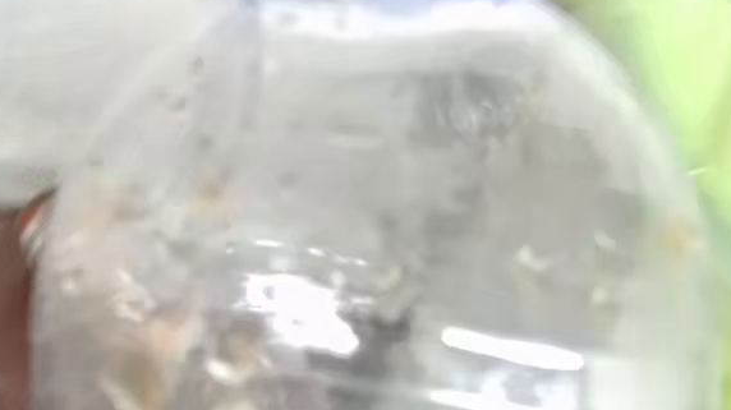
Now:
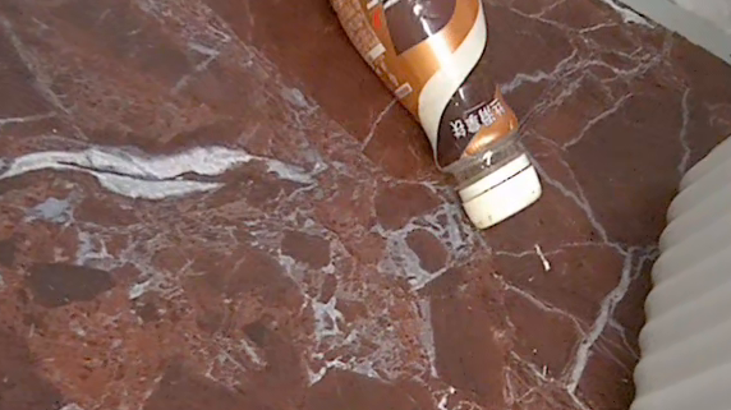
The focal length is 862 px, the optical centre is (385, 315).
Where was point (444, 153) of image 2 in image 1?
out of view
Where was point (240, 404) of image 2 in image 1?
out of view
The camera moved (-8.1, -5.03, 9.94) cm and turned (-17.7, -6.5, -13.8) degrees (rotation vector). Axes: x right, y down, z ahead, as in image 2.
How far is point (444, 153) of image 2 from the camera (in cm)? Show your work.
Same point in image 1: out of view, so can't triangulate
Depth ≈ 36.0 cm
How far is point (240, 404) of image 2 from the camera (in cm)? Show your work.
Same point in image 1: out of view, so can't triangulate
Depth ≈ 31.0 cm
